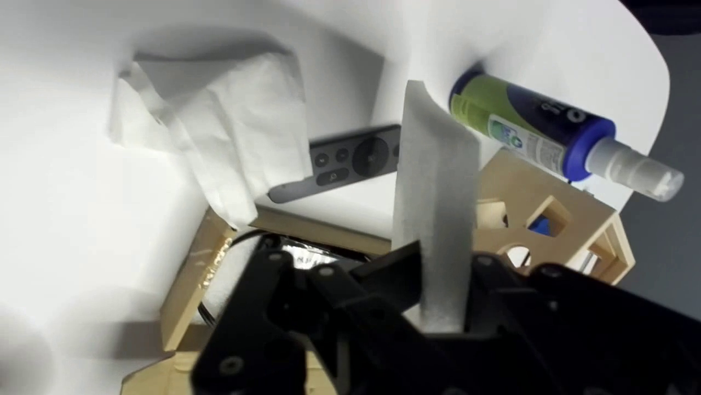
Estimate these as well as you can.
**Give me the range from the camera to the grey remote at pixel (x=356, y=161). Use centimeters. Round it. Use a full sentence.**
The depth of the grey remote at pixel (x=356, y=161) is 37 cm.

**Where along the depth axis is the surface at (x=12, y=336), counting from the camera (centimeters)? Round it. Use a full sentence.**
The estimated depth of the surface at (x=12, y=336) from the camera is 30 cm.

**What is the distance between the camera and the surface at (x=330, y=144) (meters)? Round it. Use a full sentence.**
Looking through the camera, the surface at (x=330, y=144) is about 0.35 m away.

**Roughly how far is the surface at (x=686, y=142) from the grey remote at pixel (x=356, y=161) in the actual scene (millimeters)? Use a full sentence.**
The grey remote at pixel (x=356, y=161) lies at a distance from the surface at (x=686, y=142) of about 1053 mm.

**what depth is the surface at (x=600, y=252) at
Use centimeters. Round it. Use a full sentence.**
The estimated depth of the surface at (x=600, y=252) from the camera is 46 cm.

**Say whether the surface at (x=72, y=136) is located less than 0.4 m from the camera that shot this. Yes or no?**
yes

